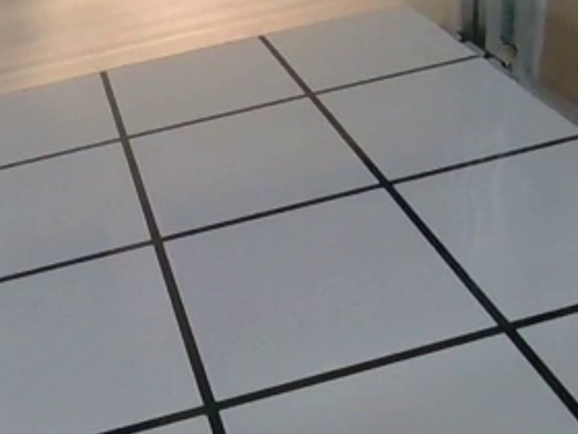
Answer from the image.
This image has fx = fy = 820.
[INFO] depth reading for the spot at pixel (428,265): 0.310 meters
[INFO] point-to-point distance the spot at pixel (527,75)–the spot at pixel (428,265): 0.238 meters
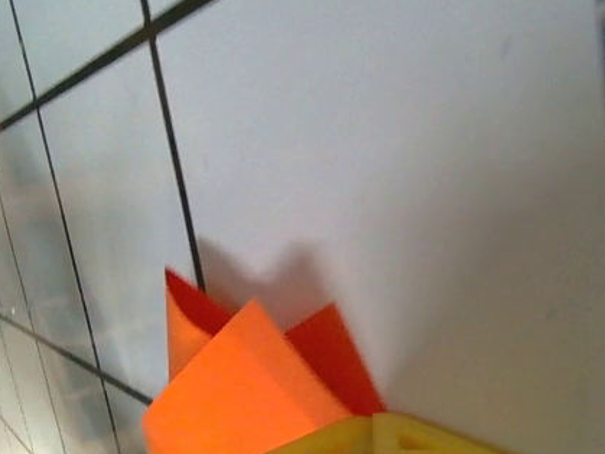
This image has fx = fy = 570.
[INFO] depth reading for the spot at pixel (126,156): 0.154 meters
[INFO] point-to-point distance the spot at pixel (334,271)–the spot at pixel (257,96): 0.034 meters
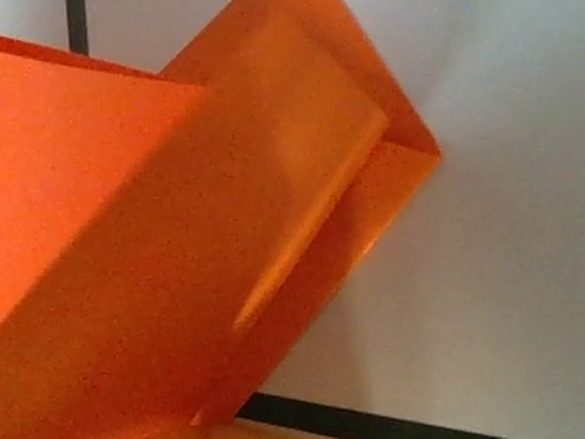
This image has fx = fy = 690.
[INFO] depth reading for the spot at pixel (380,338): 0.080 meters
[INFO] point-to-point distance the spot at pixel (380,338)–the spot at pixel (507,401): 0.014 meters
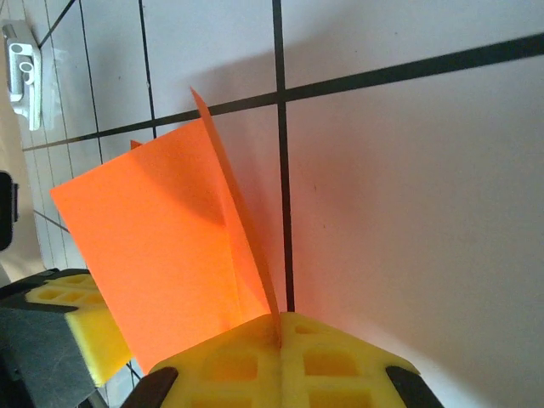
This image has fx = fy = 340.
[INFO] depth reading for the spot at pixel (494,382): 0.077 meters
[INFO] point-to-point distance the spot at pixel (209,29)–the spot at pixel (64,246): 0.394 meters
